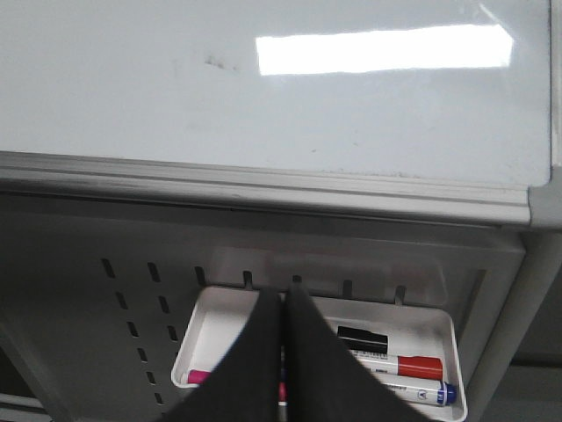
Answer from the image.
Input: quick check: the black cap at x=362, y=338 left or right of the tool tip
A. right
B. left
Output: A
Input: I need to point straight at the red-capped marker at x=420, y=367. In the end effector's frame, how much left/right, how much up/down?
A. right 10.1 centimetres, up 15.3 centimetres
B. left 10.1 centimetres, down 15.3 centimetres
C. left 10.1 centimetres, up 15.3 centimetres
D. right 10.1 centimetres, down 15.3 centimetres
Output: D
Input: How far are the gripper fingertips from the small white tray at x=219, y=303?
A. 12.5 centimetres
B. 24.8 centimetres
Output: B
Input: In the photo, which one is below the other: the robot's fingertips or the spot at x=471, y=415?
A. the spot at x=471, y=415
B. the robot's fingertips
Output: A
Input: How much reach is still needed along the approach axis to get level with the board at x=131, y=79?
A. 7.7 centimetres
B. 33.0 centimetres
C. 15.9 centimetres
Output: C
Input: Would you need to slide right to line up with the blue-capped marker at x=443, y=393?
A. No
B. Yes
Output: B
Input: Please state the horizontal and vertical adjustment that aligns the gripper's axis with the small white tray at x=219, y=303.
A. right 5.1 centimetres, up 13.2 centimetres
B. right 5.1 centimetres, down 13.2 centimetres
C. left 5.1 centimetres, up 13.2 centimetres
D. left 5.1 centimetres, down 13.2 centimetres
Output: D
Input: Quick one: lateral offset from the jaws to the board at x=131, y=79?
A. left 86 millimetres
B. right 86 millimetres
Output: A
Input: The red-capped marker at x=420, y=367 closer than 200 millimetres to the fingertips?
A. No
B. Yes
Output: A
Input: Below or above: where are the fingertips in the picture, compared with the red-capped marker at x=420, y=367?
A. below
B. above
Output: B
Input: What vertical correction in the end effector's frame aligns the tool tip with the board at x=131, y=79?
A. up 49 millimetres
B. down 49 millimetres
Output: A
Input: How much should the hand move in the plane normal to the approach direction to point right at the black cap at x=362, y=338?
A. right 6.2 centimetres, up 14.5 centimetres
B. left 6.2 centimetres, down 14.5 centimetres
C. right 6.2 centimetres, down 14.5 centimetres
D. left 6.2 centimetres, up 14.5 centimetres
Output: C
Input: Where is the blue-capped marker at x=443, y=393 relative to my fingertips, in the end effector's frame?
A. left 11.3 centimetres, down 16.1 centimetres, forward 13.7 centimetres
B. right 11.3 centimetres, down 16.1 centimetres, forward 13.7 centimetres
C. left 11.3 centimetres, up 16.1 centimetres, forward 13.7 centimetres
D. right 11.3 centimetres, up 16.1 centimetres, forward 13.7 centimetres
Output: B
